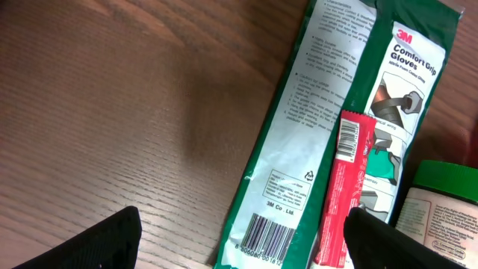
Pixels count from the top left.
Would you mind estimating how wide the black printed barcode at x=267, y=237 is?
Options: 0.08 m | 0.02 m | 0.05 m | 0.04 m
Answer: 0.04 m
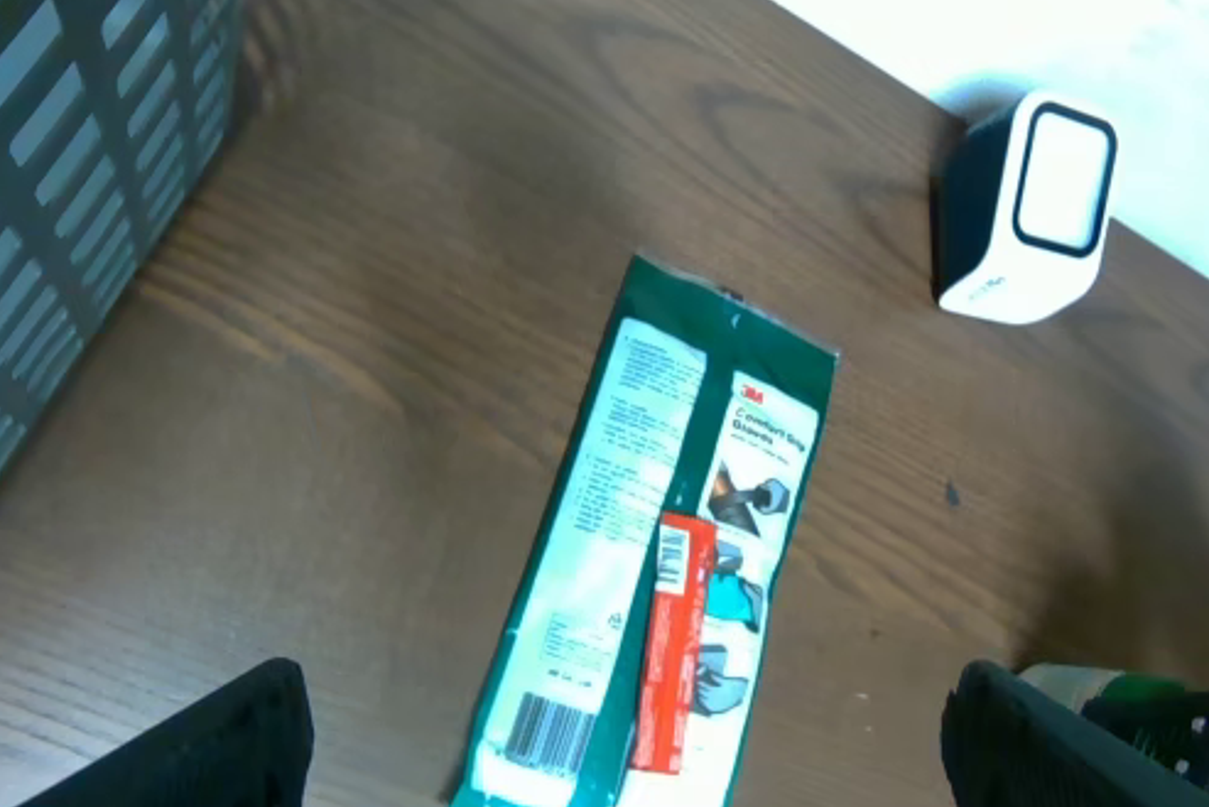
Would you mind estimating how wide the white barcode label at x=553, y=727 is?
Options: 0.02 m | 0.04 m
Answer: 0.04 m
